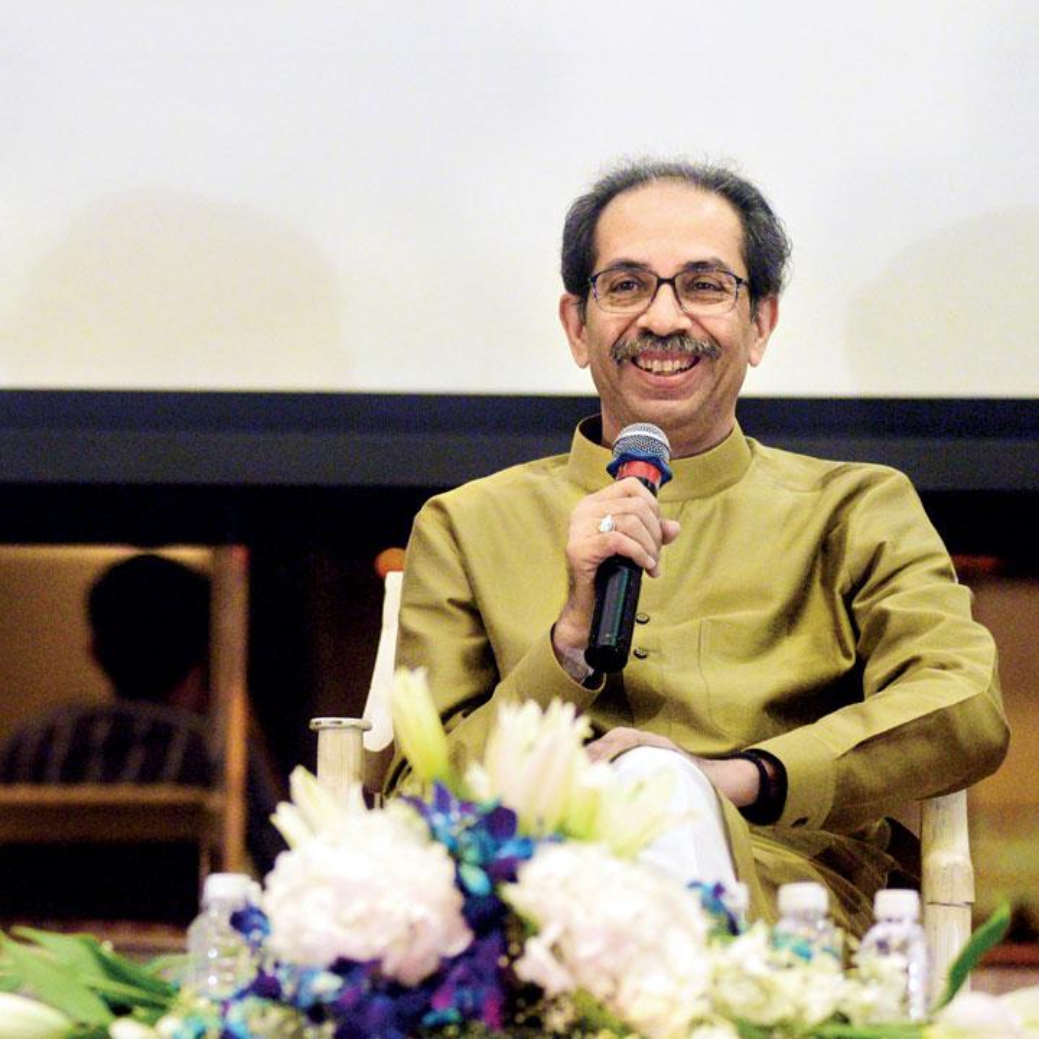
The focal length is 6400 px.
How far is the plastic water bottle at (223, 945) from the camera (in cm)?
465.0
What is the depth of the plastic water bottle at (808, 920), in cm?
465.8
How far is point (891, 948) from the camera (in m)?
4.663
